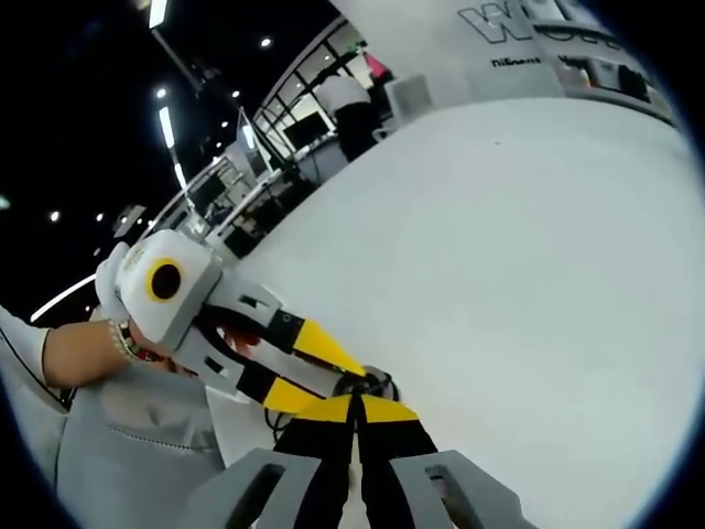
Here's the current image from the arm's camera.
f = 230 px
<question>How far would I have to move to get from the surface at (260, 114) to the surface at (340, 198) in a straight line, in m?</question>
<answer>4.99 m</answer>
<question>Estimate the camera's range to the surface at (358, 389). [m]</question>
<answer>0.13 m</answer>
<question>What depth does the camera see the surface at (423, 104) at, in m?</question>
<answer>1.27 m</answer>
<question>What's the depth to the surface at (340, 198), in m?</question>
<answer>0.47 m</answer>
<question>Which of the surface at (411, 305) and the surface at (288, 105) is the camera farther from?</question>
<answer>the surface at (288, 105)</answer>
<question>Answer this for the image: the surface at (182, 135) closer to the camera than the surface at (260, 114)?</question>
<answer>yes</answer>
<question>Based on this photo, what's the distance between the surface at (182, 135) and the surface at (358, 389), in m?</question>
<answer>4.87 m</answer>
